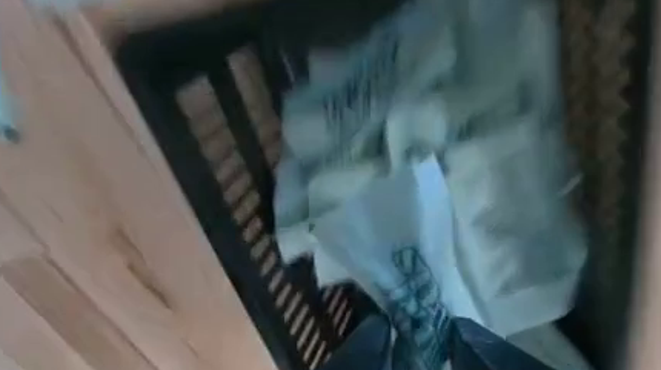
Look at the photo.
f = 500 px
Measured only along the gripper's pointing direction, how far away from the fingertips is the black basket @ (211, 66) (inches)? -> 1.9 inches.
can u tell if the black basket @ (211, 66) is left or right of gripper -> Left.
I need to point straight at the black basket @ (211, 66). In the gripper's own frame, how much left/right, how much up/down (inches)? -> Left: 2.2 inches; up: 2.2 inches.
